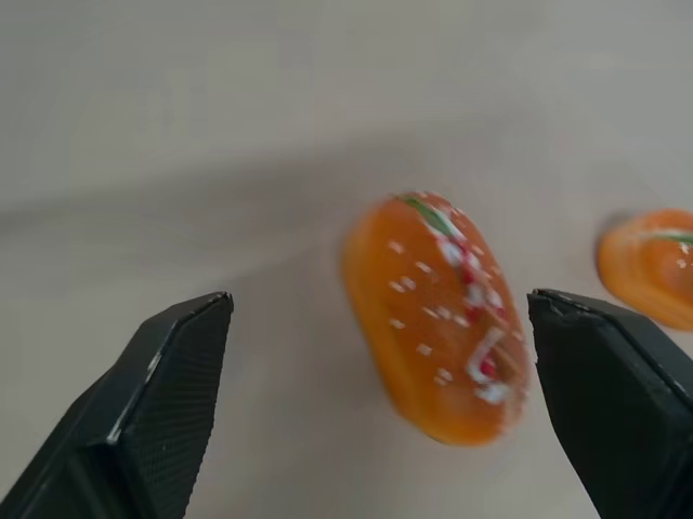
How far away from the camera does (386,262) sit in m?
0.130

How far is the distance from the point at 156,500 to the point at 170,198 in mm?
86

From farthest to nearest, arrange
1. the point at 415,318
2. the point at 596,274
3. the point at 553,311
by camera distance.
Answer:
1. the point at 596,274
2. the point at 415,318
3. the point at 553,311

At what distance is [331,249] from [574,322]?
3.24 inches

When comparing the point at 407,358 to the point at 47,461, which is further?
the point at 407,358

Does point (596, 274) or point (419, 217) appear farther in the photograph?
point (596, 274)

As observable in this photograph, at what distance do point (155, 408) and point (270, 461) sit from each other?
0.043m

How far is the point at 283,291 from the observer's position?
13.1 centimetres

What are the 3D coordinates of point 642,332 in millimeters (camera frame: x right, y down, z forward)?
(49, 12, 69)

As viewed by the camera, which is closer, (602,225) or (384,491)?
(384,491)

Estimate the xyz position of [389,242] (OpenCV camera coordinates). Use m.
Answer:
(0.015, -0.005, 0.131)

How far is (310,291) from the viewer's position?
0.136m

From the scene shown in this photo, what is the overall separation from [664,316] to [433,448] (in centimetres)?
14.0

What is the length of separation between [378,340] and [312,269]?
0.101ft

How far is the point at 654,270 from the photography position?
18.4 centimetres

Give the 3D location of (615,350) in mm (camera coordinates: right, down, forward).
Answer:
(44, 15, 68)

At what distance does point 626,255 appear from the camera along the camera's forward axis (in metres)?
0.189

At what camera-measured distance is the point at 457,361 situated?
4.78 inches

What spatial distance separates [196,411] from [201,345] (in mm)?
12

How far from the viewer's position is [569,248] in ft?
0.637

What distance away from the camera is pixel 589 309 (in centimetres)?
7.8

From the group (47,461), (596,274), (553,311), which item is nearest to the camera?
(47,461)

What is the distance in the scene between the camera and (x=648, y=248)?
18.4 centimetres
